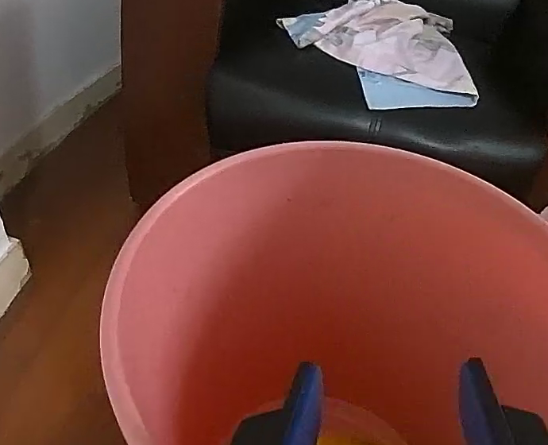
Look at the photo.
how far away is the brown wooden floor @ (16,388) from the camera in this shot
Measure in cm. 66.9 centimetres.
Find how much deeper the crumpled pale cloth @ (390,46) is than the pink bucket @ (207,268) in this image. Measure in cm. 52.2 centimetres.
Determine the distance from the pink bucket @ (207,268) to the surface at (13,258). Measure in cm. 68.9 centimetres.
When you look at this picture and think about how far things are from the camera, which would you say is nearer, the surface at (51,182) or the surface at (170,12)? The surface at (170,12).
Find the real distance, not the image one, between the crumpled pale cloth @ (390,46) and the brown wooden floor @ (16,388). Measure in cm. 81.7 centimetres.
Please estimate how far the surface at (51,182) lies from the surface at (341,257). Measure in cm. 94.9 centimetres.
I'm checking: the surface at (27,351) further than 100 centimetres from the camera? No.
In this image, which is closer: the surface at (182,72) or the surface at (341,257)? The surface at (341,257).
